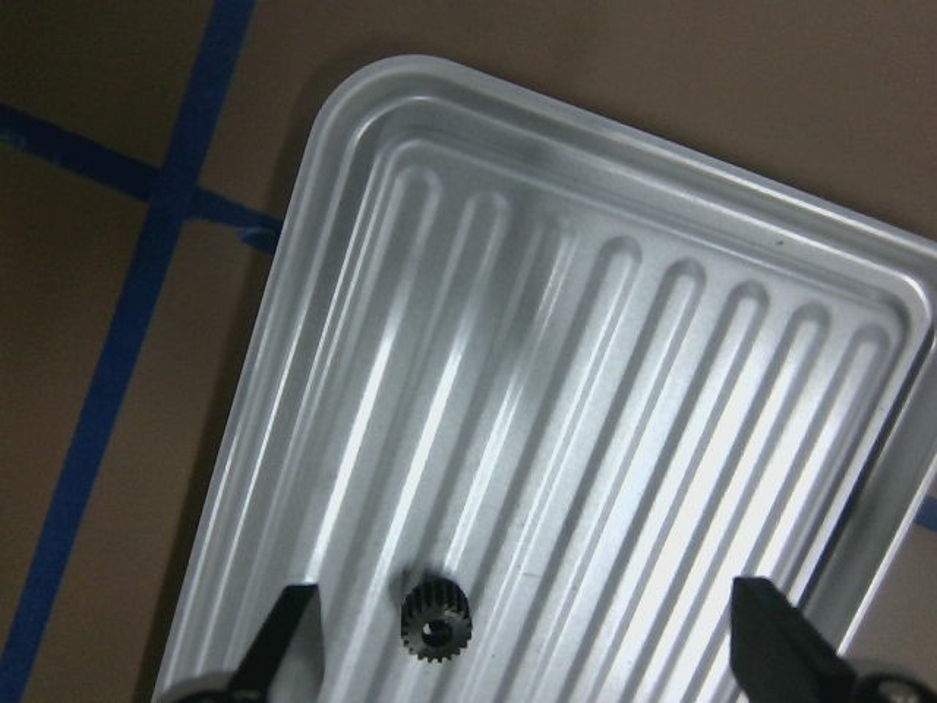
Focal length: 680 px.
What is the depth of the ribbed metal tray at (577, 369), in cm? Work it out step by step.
Actual size ≈ 20.3 cm
Edge pixels: (246, 364), (894, 548)
Size in pixels = √((894 - 246)² + (548 - 364)²) = 674 px
Distance = focal length × actual size / size in pixels = 680 × 20.3 / 674 = 20.5 cm
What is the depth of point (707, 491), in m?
0.211
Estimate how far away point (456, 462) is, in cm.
20.5
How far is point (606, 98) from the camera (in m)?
0.186
